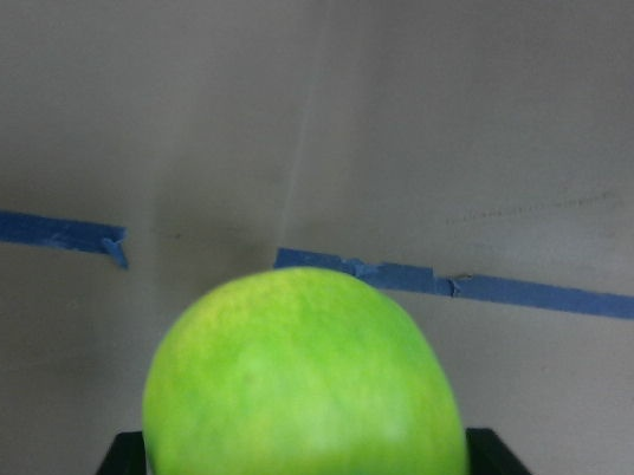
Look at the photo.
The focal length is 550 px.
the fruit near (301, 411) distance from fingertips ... 3.1 centimeters
